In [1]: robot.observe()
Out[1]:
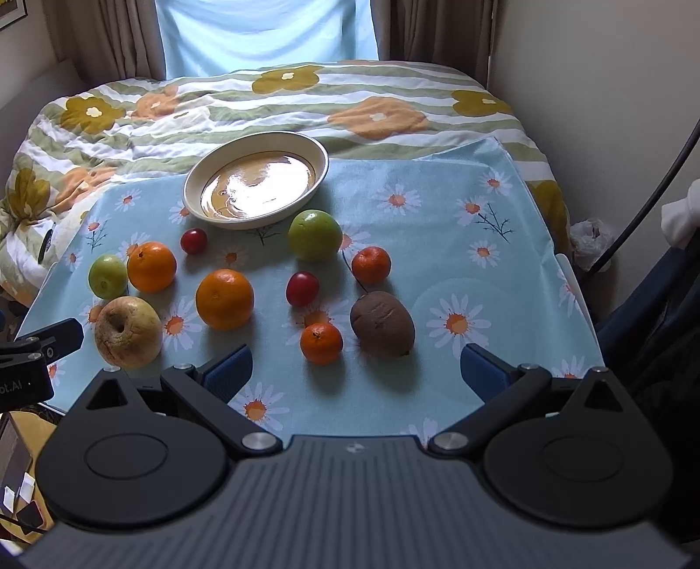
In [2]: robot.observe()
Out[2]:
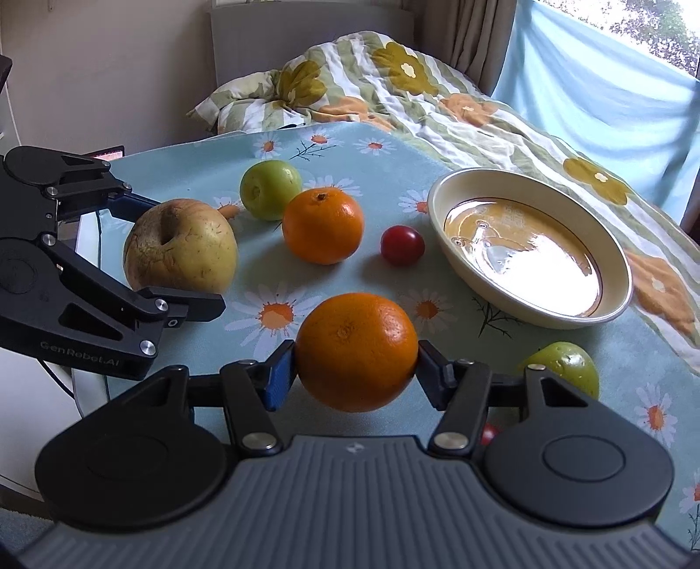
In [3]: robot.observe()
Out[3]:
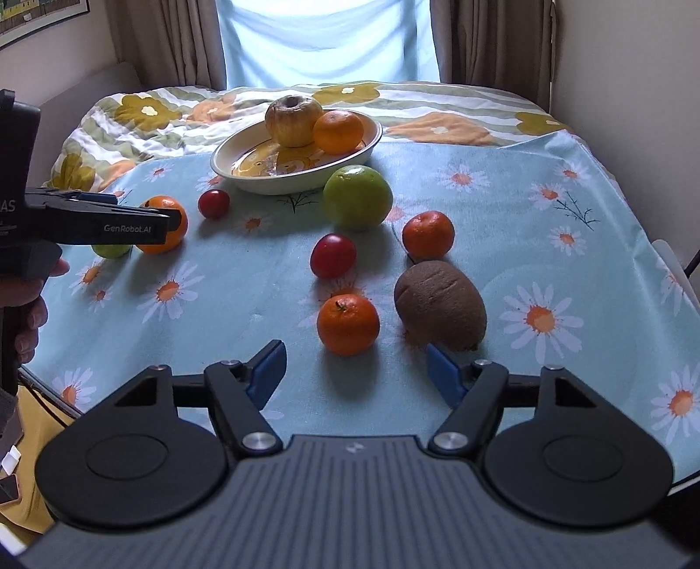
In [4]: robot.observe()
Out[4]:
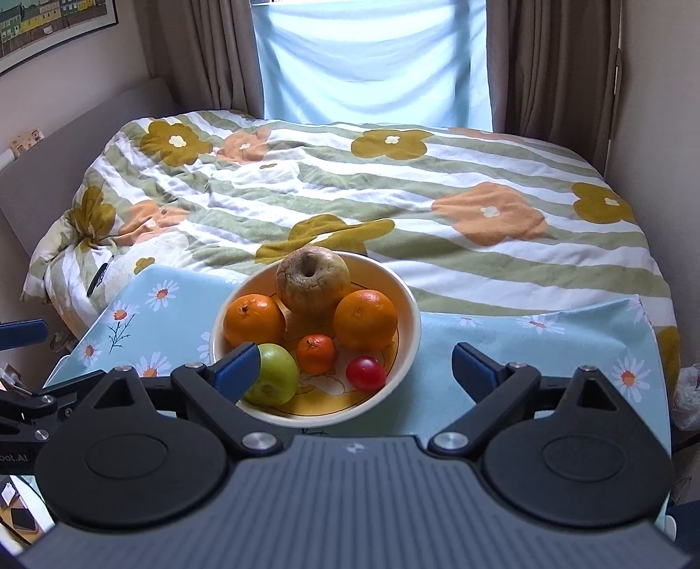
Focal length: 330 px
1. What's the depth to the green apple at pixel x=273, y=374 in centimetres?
~24.3 cm.
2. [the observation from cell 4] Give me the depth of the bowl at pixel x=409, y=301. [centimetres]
~30.1 cm.
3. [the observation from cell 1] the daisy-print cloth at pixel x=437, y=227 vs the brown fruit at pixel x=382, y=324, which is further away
The daisy-print cloth.
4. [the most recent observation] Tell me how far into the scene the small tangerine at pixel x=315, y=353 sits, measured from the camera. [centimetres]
~27.3 cm.
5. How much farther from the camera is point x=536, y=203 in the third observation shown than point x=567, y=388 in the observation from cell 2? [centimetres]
21.3 cm.
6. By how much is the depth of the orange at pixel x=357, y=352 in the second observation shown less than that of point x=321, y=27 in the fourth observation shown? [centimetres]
108.8 cm.
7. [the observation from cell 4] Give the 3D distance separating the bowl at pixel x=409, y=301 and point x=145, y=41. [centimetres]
~189.4 cm.
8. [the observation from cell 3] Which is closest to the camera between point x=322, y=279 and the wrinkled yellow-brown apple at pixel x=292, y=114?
Point x=322, y=279.
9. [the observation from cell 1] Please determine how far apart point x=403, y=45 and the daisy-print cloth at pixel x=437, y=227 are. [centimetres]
~137.8 cm.
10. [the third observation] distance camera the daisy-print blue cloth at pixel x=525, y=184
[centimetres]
~30.9 cm.
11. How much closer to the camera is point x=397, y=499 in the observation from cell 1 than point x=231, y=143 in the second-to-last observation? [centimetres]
33.5 cm.
